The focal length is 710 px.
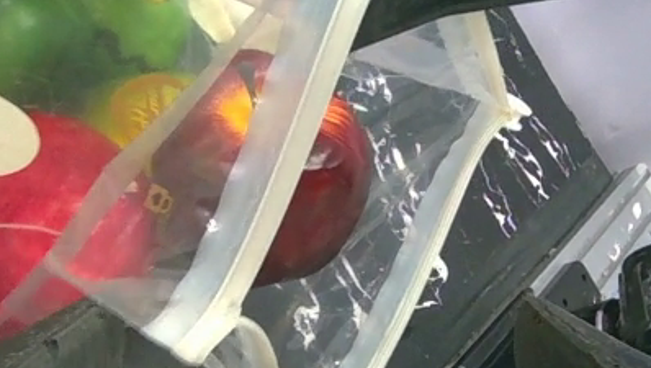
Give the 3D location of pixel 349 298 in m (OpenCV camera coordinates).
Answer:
(0.014, 0.065, 0.399)

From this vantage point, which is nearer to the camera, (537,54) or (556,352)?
(556,352)

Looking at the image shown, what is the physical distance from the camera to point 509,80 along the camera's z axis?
604 mm

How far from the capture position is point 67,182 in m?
0.173

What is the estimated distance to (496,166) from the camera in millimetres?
545

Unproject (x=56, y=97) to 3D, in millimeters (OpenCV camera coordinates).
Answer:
(-60, -19, 160)

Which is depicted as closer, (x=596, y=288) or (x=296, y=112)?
(x=296, y=112)

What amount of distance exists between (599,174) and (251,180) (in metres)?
0.594

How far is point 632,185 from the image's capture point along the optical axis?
2.203ft

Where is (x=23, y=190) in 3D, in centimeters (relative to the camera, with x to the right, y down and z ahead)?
(-7.4, 0.2, 17.4)

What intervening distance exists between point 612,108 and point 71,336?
650 millimetres

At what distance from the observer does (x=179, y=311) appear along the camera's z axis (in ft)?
0.417

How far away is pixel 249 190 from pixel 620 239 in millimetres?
576

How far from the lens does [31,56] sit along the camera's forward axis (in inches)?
6.17

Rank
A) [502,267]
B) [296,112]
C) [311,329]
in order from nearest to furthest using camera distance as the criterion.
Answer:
1. [296,112]
2. [311,329]
3. [502,267]

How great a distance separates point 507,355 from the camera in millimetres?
459

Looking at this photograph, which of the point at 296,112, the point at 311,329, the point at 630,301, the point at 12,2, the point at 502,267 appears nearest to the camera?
the point at 296,112

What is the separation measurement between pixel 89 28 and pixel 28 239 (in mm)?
61

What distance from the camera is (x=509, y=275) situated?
50.6 cm

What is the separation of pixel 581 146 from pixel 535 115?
6.8 cm

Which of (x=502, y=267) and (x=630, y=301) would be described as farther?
(x=502, y=267)

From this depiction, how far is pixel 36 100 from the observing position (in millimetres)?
160

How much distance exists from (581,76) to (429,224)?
48.3 centimetres
